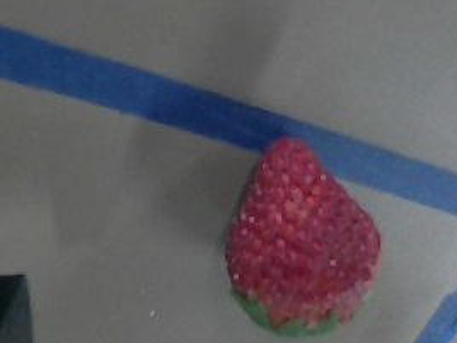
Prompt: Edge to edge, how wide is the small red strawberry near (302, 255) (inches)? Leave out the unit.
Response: 1.2

